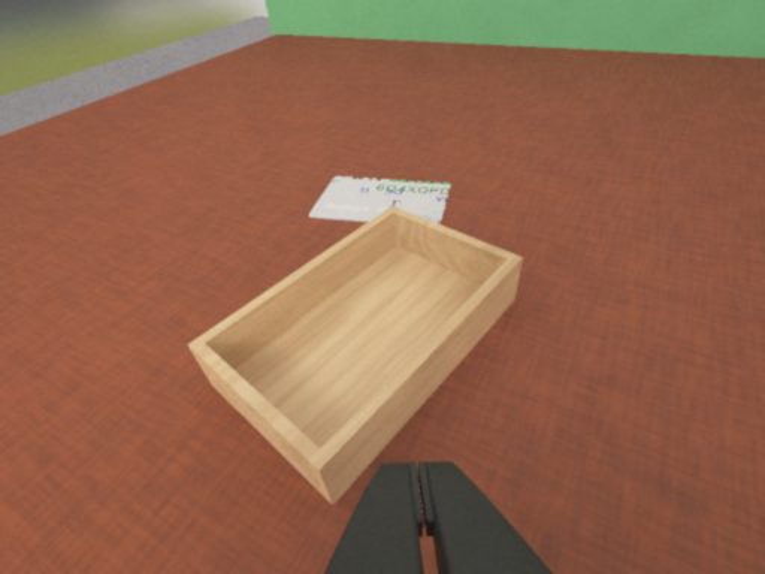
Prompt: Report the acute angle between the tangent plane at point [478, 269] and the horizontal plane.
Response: 90°.

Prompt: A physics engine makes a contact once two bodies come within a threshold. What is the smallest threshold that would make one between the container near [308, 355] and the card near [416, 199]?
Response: 21 mm.

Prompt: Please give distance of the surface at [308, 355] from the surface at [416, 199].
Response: 141 mm.

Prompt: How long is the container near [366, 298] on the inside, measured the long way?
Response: 113 mm.

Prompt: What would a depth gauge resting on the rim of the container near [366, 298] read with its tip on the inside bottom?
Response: 22 mm.

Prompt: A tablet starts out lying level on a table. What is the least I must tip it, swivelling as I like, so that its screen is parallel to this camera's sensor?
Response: 48°.

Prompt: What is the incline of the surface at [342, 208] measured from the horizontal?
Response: 0°.

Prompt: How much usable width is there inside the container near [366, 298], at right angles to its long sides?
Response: 67 mm.

